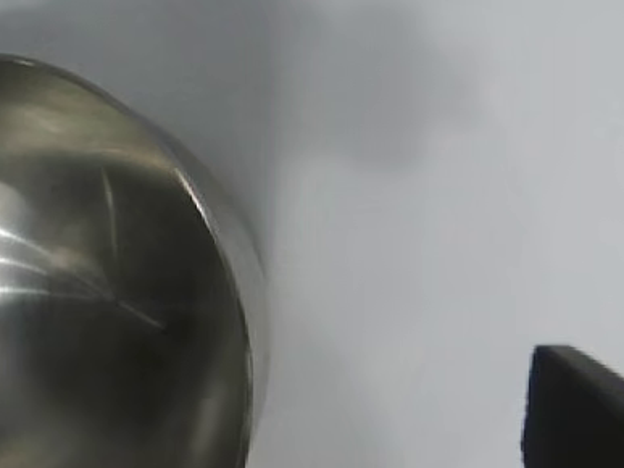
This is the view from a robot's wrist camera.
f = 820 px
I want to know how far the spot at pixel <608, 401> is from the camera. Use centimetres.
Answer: 10.4
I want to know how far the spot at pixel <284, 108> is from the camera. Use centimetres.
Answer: 34.4
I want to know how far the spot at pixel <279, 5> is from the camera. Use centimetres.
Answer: 34.1
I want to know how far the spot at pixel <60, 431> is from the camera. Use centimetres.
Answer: 36.3
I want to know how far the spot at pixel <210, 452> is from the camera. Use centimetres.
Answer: 32.7
